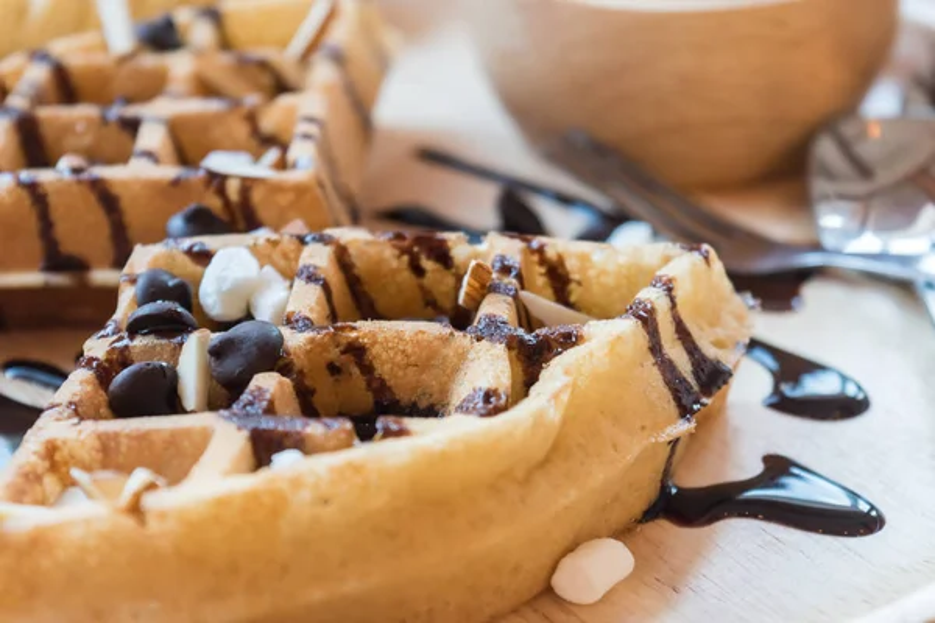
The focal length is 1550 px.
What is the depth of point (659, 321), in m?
0.240
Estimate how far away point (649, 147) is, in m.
0.346
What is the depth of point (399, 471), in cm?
20.7
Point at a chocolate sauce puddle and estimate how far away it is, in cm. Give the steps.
Pixel: (772, 502)
Edge pixels: (659, 499), (878, 508)
Size in the image = √((878 - 659)² + (508 - 499)²) = 219 px
Physical size ≈ 3.5 cm
Distance = focal length × physical size / size in the image = 1550 × 3.5 / 219 = 24.8 cm
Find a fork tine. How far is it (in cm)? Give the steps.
Pixel: (672, 197)
Edge pixels: (569, 134), (770, 243)
Size in the image = √((770 - 569)² + (243 - 134)²) = 229 px
Physical size ≈ 4.9 cm
Distance = focal length × physical size / size in the image = 1550 × 4.9 / 229 = 33.2 cm
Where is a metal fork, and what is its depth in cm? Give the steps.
Pixel: (705, 221)
Edge pixels: (543, 150), (929, 278)
Size in the image = √((929 - 543)² + (278 - 150)²) = 407 px
Physical size ≈ 8.7 cm
Distance = focal length × physical size / size in the image = 1550 × 8.7 / 407 = 33.1 cm
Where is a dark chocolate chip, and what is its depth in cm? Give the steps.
Pixel: (243, 352)
Edge pixels: (212, 374), (278, 330)
Size in the image = √((278 - 212)² + (374 - 330)²) = 79 px
Physical size ≈ 1.2 cm
Distance = focal length × physical size / size in the image = 1550 × 1.2 / 79 = 23.5 cm
